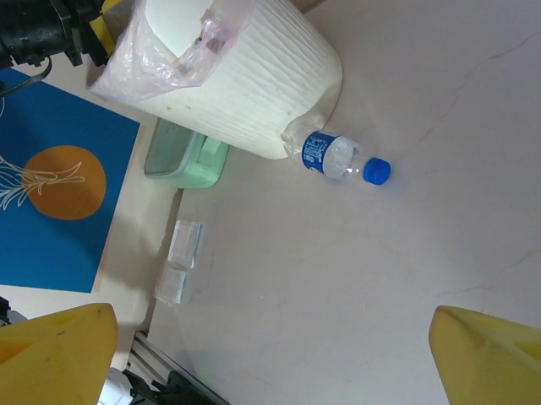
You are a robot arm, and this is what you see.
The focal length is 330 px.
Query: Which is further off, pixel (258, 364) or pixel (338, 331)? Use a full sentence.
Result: Of the two, pixel (258, 364) and pixel (338, 331), the farther is pixel (258, 364).
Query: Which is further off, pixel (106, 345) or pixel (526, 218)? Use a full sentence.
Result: Of the two, pixel (106, 345) and pixel (526, 218), the farther is pixel (526, 218).
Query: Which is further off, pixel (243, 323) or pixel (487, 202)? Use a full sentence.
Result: Of the two, pixel (243, 323) and pixel (487, 202), the farther is pixel (243, 323).
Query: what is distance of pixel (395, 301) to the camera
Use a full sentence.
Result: The picture puts pixel (395, 301) at a depth of 35.6 cm.
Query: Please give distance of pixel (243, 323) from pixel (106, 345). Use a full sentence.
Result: Measured in 3D, the distance from pixel (243, 323) to pixel (106, 345) is 46.4 cm.
